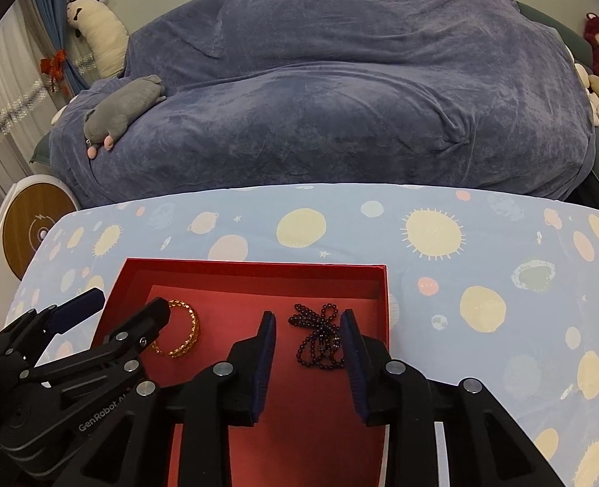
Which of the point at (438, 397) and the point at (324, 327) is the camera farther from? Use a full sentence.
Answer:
In terms of distance to the camera, between the point at (438, 397) and the point at (324, 327) the larger belongs to the point at (324, 327).
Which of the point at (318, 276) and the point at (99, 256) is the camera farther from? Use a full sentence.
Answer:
In terms of distance to the camera, between the point at (318, 276) and the point at (99, 256) the larger belongs to the point at (99, 256).
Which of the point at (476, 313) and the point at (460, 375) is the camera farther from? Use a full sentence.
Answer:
In terms of distance to the camera, between the point at (476, 313) and the point at (460, 375) the larger belongs to the point at (476, 313).
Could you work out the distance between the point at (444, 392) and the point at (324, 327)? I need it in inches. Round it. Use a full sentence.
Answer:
distance from the point at (444, 392) to the point at (324, 327) is roughly 5 in
